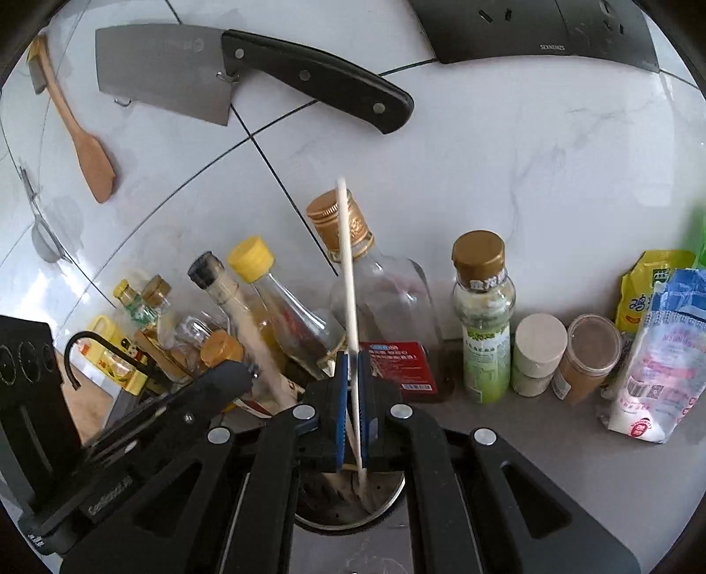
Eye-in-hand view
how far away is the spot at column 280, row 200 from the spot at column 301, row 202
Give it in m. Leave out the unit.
0.018
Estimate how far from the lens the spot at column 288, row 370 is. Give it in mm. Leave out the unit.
262
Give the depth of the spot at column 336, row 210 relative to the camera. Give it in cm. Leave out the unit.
14.4
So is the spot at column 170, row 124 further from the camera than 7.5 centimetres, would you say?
Yes
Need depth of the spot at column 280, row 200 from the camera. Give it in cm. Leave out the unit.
20.3
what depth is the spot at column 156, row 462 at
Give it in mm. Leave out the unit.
62
